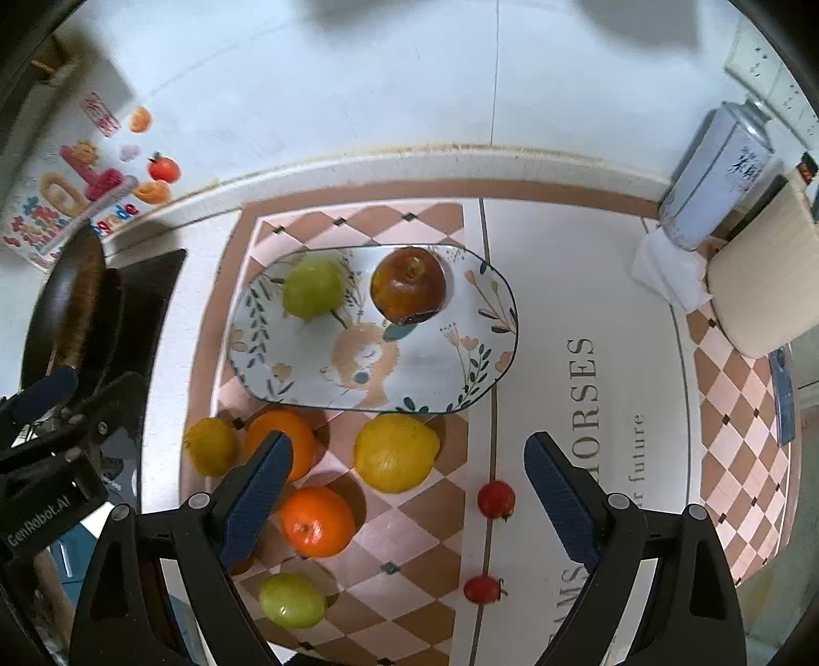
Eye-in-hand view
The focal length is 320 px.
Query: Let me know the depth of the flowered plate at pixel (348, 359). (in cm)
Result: about 28.3 cm
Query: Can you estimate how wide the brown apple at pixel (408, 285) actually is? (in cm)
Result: about 6.2 cm
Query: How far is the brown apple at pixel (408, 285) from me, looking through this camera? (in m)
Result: about 0.240 m
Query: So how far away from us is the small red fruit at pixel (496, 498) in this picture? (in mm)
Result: about 218 mm
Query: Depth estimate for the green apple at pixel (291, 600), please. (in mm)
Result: about 187 mm
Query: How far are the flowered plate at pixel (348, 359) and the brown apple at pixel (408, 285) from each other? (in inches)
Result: about 3.6 in
